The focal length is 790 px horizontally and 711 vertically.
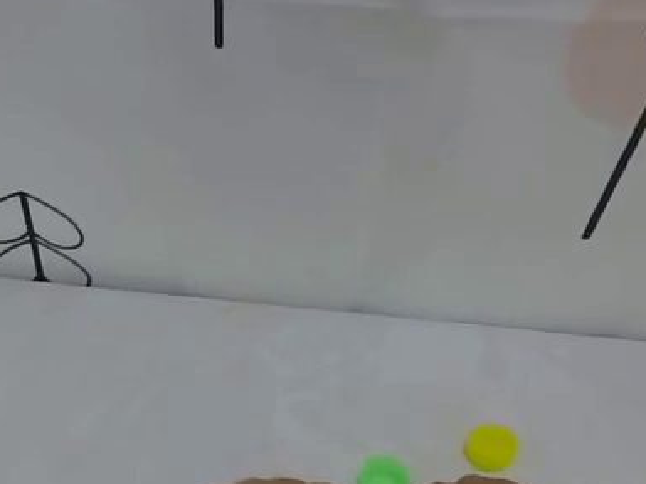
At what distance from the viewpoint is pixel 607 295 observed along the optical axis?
2.000ft

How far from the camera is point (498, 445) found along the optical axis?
0.522 metres

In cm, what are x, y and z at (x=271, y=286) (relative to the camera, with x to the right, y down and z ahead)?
(-4.2, 4.0, 62.8)

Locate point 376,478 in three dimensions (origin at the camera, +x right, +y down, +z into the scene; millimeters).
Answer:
(35, 170, 502)

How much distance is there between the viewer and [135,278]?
0.647m

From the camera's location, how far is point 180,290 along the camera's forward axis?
0.643 meters

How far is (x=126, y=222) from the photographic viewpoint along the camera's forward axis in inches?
23.80

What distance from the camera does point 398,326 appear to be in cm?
63.5

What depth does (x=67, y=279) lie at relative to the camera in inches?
26.00

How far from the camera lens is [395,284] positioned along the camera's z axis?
61.0 centimetres

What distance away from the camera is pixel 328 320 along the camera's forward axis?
0.634 metres
